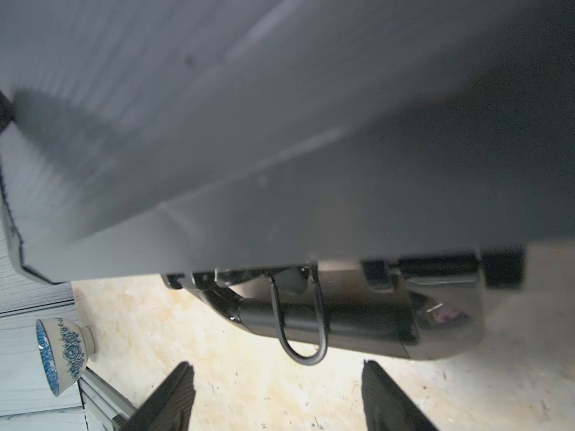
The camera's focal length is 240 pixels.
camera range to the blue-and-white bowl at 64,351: 342 millimetres
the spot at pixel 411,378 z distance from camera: 108 millimetres
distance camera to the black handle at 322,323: 104 millimetres
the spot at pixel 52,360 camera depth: 343 millimetres
